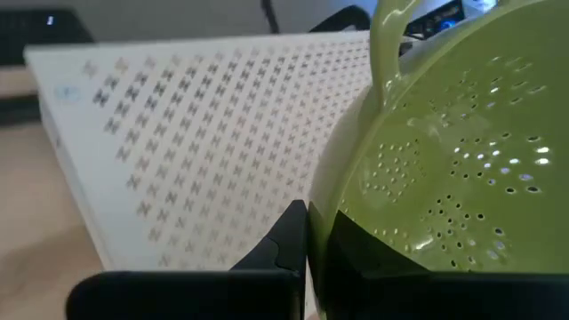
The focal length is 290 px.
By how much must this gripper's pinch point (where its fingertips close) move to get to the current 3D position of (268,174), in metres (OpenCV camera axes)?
(-0.023, -0.010, 0.100)

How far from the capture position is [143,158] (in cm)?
15.8

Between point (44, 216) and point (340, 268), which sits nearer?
point (340, 268)

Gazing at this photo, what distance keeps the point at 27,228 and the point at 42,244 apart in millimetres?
17

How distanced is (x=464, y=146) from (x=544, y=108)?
3.3 cm

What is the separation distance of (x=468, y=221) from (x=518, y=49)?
8.2 centimetres

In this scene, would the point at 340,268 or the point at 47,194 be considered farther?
the point at 47,194

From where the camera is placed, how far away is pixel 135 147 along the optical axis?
0.513ft

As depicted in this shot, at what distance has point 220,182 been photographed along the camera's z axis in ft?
0.606

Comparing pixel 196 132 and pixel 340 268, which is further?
pixel 196 132

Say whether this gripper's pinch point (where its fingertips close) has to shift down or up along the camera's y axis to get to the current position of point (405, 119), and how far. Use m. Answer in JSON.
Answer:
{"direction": "up", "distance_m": 0.038}

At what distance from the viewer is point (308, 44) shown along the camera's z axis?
24.8cm

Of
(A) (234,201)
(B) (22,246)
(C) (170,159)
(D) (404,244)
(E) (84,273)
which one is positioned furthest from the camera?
(E) (84,273)

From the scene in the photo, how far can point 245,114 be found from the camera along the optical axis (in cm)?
20.4

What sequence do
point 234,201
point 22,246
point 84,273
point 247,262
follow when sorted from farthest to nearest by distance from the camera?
point 84,273
point 22,246
point 234,201
point 247,262

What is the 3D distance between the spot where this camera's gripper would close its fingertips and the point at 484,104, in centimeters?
9.0

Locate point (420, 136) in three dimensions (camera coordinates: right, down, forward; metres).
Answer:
(0.061, -0.012, 0.131)

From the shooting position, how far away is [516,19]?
0.302ft

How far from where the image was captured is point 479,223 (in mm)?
144

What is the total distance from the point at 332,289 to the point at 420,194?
86 mm

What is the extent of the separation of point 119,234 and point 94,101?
0.069 metres

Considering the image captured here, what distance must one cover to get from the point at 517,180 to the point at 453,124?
0.045 meters

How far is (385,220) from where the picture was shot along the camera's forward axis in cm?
13.7

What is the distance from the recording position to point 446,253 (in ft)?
0.472

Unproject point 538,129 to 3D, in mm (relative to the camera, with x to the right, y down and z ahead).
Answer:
(113, -15, 128)

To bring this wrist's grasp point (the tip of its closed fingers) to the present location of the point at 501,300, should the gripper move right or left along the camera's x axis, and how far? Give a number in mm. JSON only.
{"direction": "right", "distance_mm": 16}

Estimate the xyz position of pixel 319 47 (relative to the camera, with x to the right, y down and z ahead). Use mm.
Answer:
(30, -103, 257)
